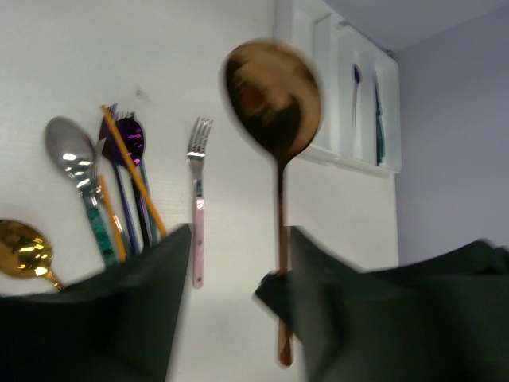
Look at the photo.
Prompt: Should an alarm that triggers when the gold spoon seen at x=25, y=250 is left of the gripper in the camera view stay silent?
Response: No

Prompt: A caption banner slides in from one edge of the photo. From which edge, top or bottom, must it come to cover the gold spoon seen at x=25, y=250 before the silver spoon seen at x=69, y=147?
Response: Bottom

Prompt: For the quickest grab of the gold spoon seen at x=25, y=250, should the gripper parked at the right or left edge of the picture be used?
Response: Left

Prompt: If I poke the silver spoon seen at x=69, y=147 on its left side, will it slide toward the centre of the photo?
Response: Yes

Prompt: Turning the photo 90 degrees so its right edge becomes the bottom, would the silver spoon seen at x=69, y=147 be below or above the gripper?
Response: Above

